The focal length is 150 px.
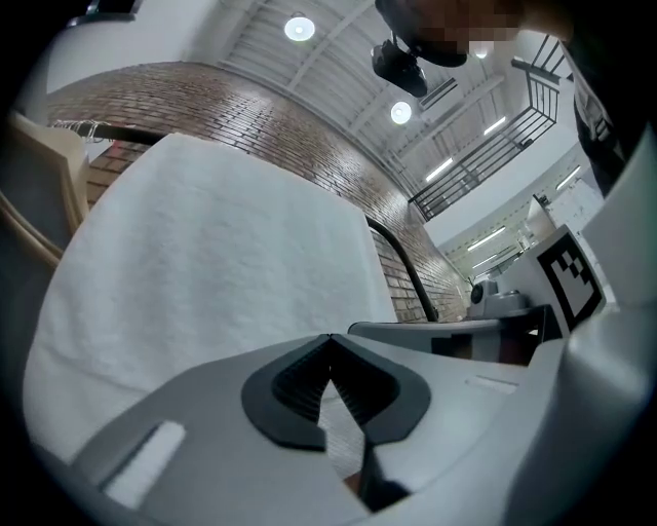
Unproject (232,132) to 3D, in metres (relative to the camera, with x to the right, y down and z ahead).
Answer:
(-0.469, -0.635, 0.555)

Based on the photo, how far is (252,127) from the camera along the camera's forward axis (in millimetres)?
685

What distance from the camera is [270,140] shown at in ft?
2.39

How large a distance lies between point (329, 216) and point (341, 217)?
3.6cm

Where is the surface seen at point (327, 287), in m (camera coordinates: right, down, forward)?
(0.000, 0.033, 0.194)

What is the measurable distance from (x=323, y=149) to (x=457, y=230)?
3.16 m

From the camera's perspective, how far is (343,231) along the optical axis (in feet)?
0.91

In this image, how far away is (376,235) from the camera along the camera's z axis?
0.98 metres

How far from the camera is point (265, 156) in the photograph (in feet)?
2.01

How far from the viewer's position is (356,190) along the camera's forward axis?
1.17 metres

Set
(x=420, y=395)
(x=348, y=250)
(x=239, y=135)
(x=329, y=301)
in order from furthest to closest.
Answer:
1. (x=239, y=135)
2. (x=348, y=250)
3. (x=329, y=301)
4. (x=420, y=395)

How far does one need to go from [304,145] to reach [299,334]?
129.3cm

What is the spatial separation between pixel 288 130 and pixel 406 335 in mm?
1467

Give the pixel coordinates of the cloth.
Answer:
(205, 266)

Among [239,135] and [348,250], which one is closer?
[348,250]

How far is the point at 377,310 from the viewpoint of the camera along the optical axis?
236 millimetres

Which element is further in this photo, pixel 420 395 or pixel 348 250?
pixel 348 250

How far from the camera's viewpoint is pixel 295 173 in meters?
0.70
